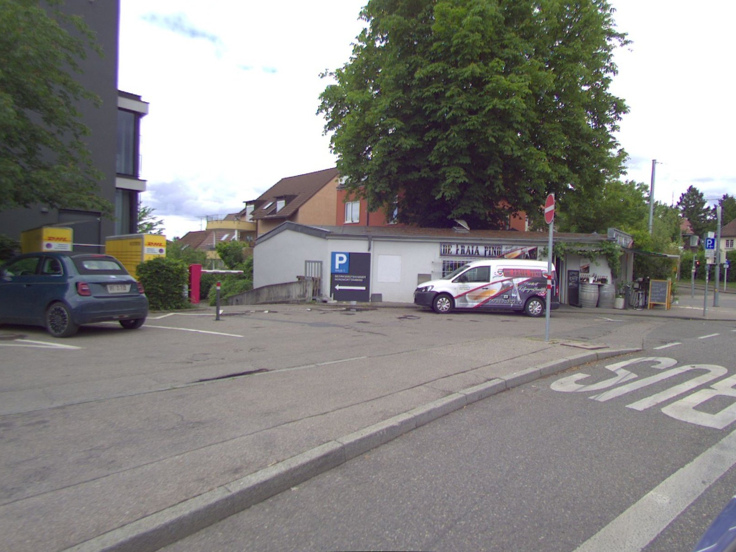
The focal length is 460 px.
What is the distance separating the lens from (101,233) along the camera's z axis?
57.8ft

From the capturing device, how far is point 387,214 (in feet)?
86.1

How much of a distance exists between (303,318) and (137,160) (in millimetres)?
14401

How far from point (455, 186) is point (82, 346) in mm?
13565

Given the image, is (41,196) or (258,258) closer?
(41,196)

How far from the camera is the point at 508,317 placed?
13.8 meters

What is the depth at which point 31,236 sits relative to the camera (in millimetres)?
13106

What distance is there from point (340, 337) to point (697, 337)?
8614mm

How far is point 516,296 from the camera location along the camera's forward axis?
575 inches

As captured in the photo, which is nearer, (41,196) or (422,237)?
(41,196)

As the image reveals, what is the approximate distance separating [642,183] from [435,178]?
5399 cm

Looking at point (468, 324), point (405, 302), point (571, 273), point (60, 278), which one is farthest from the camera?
point (571, 273)

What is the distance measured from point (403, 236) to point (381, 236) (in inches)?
32.4

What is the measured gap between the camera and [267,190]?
4842 cm

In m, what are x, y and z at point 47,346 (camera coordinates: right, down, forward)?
(-5.07, 1.07, 7.41)

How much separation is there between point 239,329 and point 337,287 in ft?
25.0

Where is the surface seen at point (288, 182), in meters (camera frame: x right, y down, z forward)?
(-8.14, -9.20, 47.01)

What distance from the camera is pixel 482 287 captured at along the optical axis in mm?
14614

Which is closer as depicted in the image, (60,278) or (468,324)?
(60,278)

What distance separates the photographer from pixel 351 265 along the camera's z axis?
56.8 ft

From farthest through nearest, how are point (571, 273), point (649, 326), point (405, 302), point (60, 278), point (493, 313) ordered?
point (571, 273) → point (405, 302) → point (493, 313) → point (649, 326) → point (60, 278)

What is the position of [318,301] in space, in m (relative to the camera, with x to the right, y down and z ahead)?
(-1.80, 0.92, 16.88)

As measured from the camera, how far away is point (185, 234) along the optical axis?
7166cm
